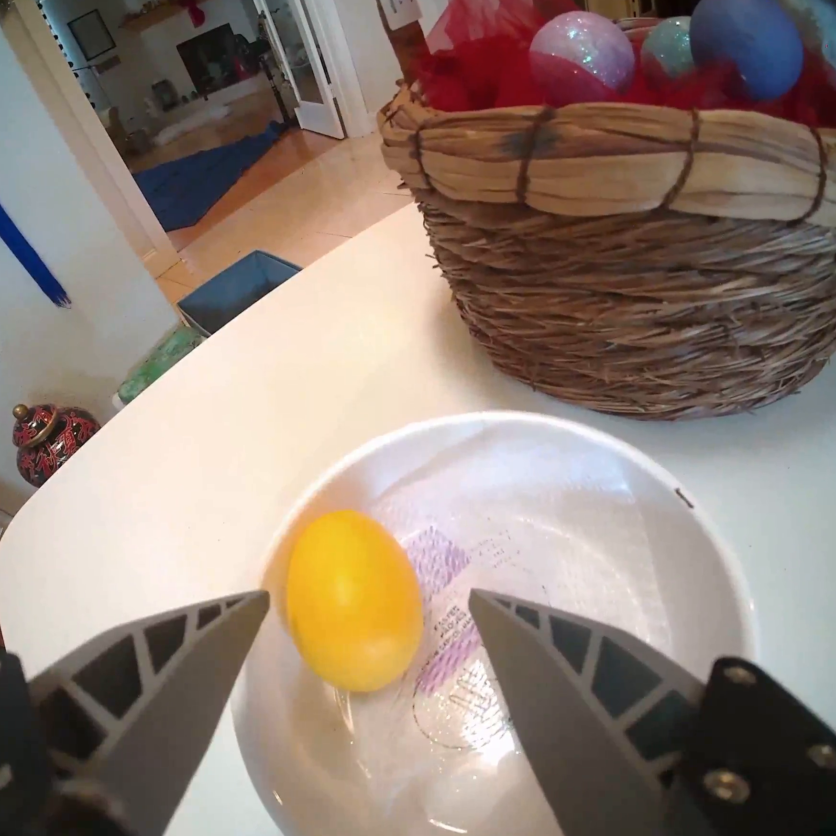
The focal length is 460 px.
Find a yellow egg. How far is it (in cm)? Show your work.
Location: (352, 601)
Edges: (304, 525), (399, 677)
Apparent size = √((399 − 304)² + (677 − 525)²) = 179 px
True size ≈ 5.4 cm
Depth = focal length × true size ÷ apparent size = 460 × 5.4 ÷ 179 = 13.9 cm
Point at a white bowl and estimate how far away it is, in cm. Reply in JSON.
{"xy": [709, 571], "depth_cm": 11.7}
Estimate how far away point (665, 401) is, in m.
0.177
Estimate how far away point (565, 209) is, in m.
0.124
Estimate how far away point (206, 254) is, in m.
2.436
